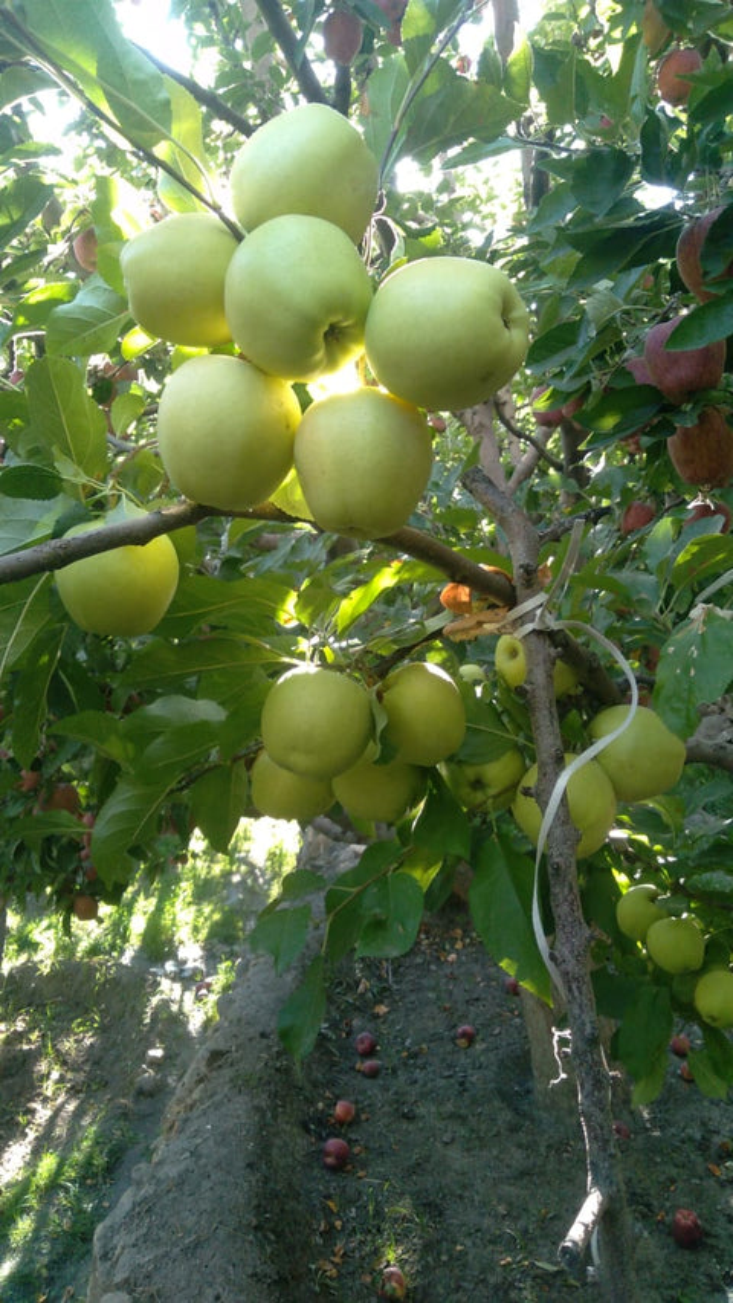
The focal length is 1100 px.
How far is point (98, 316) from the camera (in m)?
0.570
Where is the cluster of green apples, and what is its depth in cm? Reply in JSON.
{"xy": [348, 743], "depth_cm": 62.6}
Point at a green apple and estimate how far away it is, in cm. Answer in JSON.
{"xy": [298, 298], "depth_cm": 43.5}
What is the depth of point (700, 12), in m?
0.722
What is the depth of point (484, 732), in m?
0.743
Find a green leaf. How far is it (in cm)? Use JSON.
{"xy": [507, 912], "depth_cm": 72.4}
